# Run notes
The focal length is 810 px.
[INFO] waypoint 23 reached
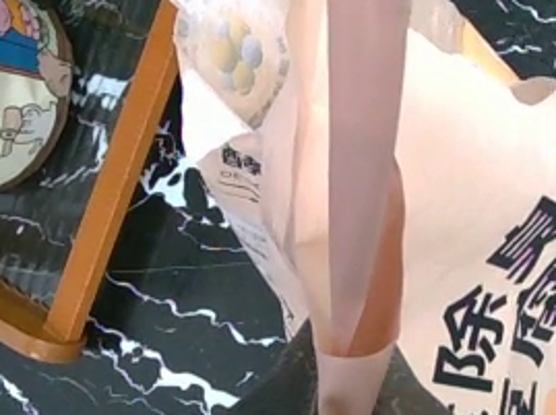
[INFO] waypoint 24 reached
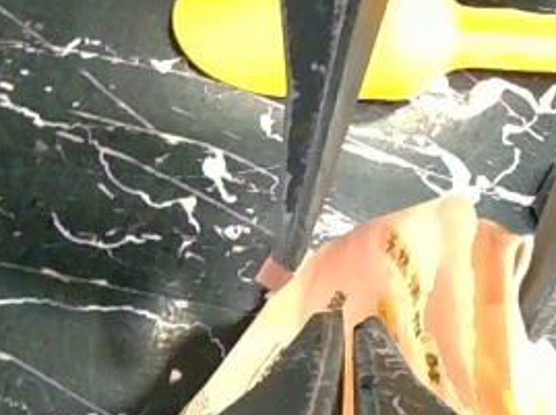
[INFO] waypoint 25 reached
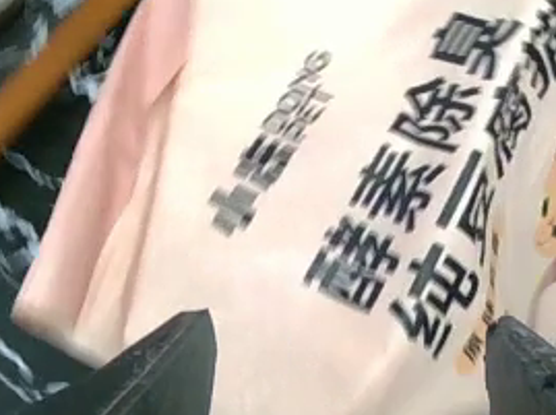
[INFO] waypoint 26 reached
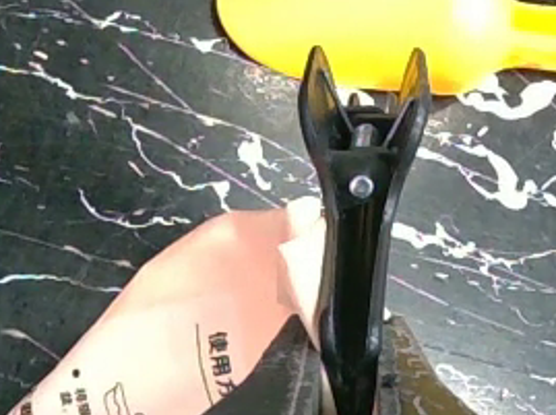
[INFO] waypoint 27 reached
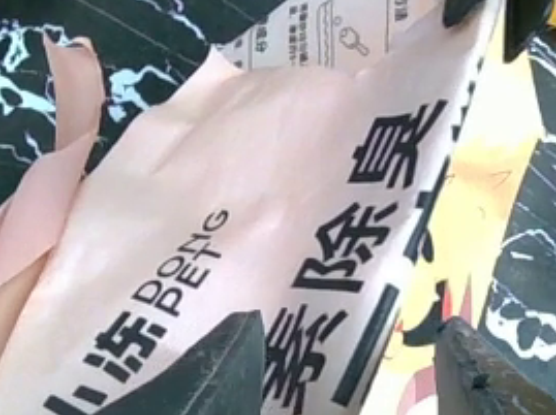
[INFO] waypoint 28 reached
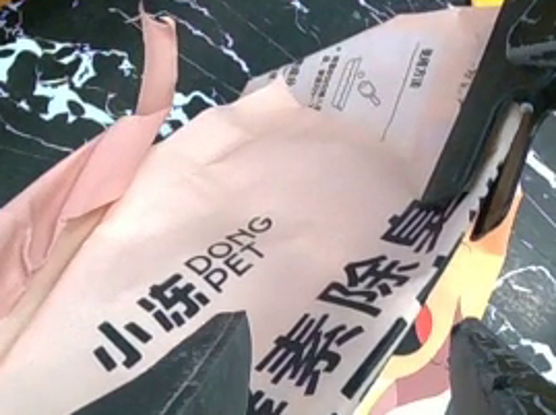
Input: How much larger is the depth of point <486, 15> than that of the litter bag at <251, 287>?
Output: roughly 58 mm
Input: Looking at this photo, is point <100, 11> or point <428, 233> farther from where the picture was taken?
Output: point <100, 11>
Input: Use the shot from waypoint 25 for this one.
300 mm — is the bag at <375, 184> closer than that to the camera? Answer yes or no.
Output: yes
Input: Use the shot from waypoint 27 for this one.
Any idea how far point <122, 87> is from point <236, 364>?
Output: roughly 252 mm
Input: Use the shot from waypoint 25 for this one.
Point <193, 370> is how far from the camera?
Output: roughly 130 mm
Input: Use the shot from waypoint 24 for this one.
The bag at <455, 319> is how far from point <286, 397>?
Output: roughly 57 mm
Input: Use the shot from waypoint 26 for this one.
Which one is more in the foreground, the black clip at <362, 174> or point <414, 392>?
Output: point <414, 392>
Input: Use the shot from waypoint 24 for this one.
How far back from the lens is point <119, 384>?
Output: roughly 300 mm
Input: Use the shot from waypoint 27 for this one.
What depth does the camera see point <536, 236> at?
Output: roughly 369 mm
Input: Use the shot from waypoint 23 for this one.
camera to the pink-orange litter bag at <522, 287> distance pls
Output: roughly 180 mm
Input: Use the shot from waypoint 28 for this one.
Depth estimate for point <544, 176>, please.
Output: roughly 418 mm
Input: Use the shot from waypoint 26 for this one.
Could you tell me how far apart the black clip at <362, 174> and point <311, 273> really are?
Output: roughly 19 mm
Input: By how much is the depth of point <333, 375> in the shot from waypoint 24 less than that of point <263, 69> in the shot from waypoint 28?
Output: 299 mm
